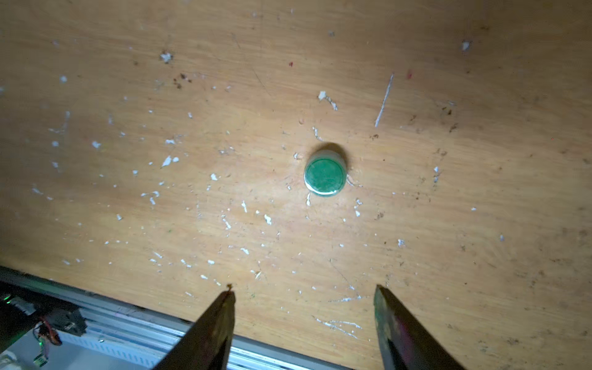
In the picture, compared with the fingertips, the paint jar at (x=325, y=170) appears higher.
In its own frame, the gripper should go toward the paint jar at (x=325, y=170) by 18 mm to the right and 28 mm up.
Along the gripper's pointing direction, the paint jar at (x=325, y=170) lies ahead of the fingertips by 78 mm.
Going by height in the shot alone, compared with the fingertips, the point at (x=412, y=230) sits higher.
